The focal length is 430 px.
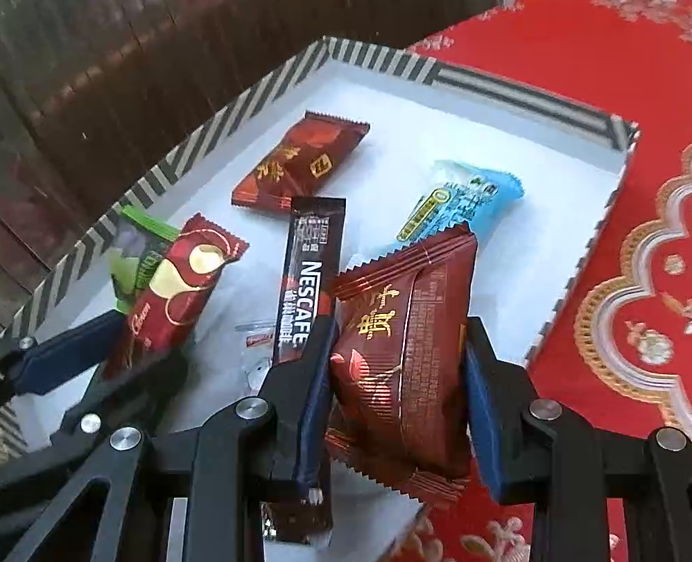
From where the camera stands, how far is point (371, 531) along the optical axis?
0.464ft

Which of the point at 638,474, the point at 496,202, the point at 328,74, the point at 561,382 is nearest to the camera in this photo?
the point at 638,474

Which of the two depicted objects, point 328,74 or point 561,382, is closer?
point 561,382

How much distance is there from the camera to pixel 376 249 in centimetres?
20.5

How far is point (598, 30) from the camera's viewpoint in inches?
10.93

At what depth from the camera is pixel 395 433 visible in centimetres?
9.8

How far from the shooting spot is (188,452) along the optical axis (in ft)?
0.257

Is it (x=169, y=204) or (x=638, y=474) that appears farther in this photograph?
(x=169, y=204)

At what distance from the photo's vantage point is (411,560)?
0.134 metres

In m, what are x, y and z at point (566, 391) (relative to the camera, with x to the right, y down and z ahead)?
(0.087, 0.047, 0.152)

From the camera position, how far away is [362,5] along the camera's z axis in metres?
0.480

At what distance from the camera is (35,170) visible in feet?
1.231

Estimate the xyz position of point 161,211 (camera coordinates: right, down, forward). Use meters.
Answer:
(-0.117, -0.041, 0.251)

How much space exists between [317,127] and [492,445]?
20.4 centimetres

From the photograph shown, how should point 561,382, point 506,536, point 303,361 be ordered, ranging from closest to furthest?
point 303,361 < point 506,536 < point 561,382

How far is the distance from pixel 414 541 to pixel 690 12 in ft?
1.735

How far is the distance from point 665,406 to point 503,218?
11.9 cm

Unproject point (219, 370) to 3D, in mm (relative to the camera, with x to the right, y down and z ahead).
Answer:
(-59, 42, 191)

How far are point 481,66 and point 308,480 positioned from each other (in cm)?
30.0

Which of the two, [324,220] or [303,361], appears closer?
[303,361]

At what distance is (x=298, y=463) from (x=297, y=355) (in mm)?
84

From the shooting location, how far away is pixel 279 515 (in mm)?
125

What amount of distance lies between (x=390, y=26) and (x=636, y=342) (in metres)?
0.547
